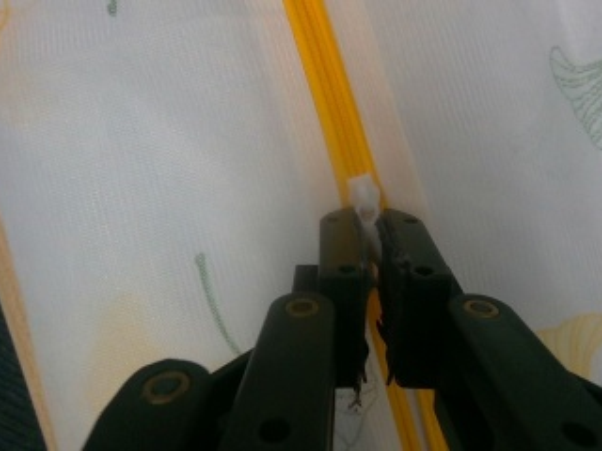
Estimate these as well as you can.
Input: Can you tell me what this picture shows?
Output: A black robotic gripper is holding the pull of a yellow-orange zipper on a whitish fabric item printed with faint green and yellow designs.
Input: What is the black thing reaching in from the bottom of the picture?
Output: A two-fingered gripper
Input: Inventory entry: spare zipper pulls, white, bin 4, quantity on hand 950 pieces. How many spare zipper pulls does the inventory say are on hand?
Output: The inventory lists 950 pieces on hand.
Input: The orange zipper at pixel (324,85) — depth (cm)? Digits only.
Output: 10.3
